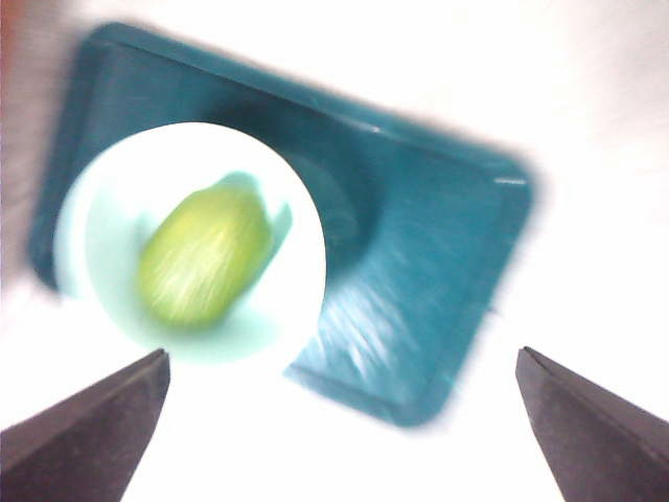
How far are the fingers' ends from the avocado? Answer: The avocado sits 11.2 centimeters from the gripper's fingertips.
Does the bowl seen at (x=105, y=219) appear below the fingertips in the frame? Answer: No.
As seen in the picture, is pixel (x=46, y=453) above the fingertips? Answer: No.
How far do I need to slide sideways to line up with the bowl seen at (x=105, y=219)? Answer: Measured sideways from the fingers, the position of the bowl is 11.3 centimeters left.
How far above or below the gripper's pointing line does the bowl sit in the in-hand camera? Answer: In the gripper frame, the vertical correction needed to align with the bowl is 0.4 centimeters up.
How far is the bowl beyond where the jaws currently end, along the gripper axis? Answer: Along the gripper's pointing direction, the bowl lies ahead of the fingertips by 11.1 centimeters.
